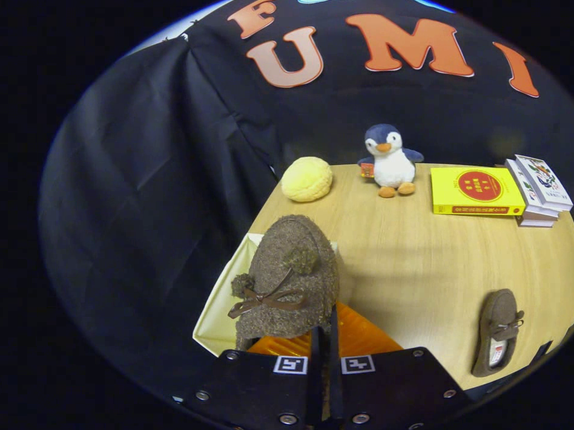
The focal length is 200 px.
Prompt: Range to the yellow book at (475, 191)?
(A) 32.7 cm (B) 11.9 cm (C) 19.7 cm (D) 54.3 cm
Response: A

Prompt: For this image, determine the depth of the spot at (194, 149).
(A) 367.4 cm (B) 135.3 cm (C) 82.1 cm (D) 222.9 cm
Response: C

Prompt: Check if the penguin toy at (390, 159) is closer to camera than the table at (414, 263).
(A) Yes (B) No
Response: B

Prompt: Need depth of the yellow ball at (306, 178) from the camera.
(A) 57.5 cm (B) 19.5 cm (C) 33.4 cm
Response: A

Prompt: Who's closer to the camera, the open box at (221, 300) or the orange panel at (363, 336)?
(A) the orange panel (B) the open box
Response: A

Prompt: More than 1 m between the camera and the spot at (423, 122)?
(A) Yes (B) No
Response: B

